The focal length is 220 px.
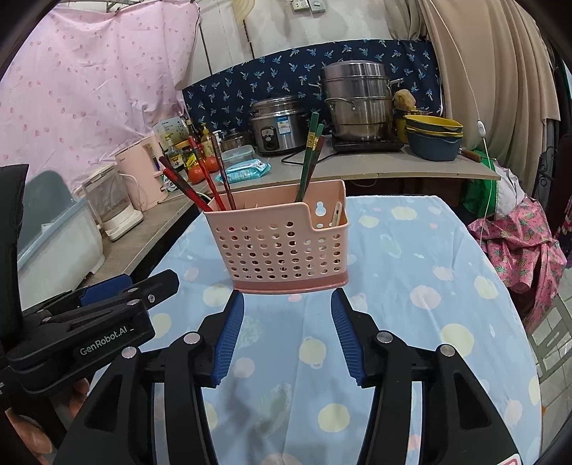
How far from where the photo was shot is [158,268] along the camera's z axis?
440 mm

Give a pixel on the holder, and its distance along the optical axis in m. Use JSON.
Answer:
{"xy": [279, 243], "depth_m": 0.288}

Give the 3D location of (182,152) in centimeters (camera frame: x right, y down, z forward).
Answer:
(-53.2, -44.5, 97.0)

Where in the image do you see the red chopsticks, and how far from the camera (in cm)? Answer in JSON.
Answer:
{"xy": [205, 171], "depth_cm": 29.6}

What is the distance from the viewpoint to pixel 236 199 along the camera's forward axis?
319 mm

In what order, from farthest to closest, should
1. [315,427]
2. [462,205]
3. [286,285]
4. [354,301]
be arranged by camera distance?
[462,205]
[286,285]
[354,301]
[315,427]

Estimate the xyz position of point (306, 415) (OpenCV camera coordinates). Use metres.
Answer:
(0.020, 0.188, 0.182)

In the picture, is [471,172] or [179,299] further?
[471,172]

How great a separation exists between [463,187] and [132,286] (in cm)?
102.0

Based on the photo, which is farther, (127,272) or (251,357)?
(127,272)

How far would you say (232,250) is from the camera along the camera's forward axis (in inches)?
11.88

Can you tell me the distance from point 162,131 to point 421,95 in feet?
4.389

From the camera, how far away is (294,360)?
24.1 cm

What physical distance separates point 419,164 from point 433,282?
51.3 cm

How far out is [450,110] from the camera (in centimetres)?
72.2

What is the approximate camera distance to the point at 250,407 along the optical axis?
0.648 ft

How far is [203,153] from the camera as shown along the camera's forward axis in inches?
40.95

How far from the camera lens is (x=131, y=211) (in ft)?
1.976

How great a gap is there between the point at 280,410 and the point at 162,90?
4.472 ft
